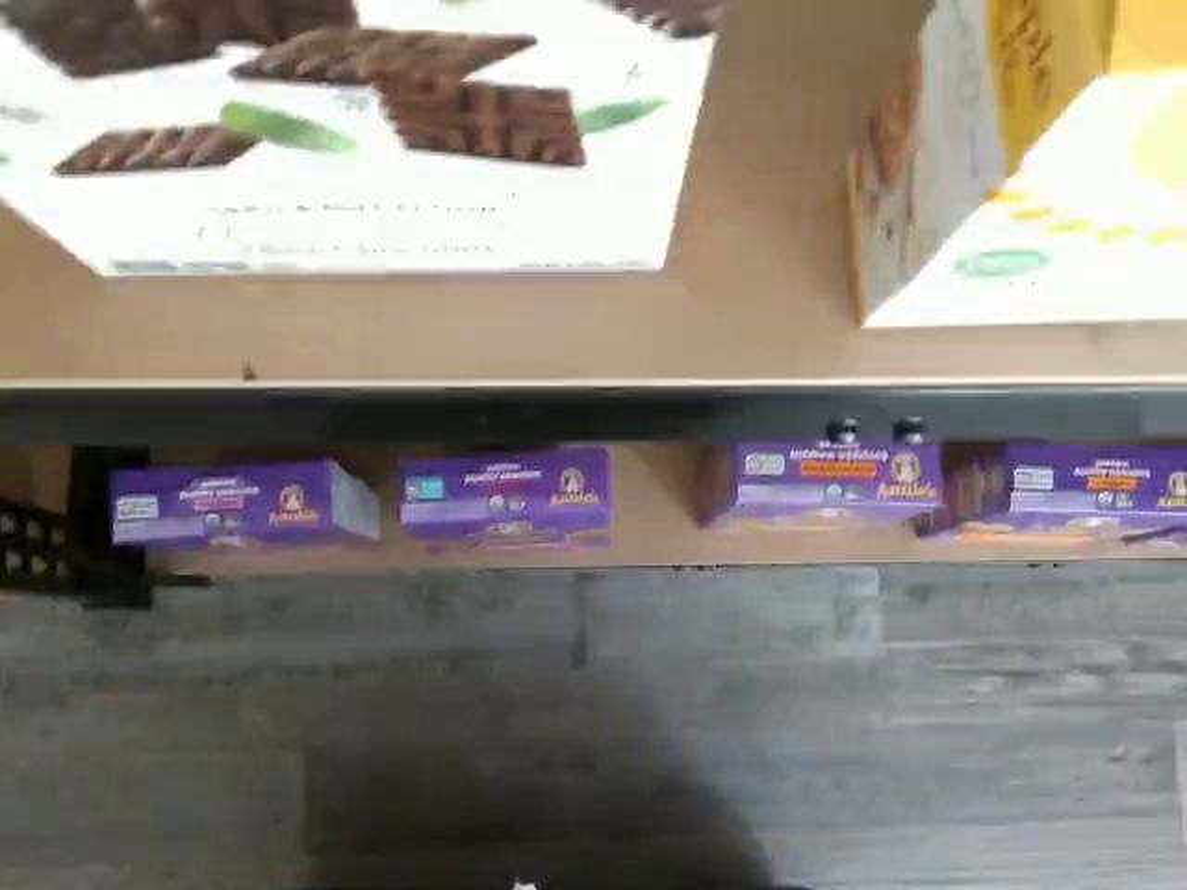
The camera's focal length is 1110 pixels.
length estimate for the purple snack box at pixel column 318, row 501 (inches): 7.8
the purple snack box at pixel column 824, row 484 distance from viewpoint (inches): 29.0
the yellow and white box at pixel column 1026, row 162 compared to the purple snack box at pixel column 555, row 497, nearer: yellow and white box
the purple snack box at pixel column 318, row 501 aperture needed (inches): 2.0
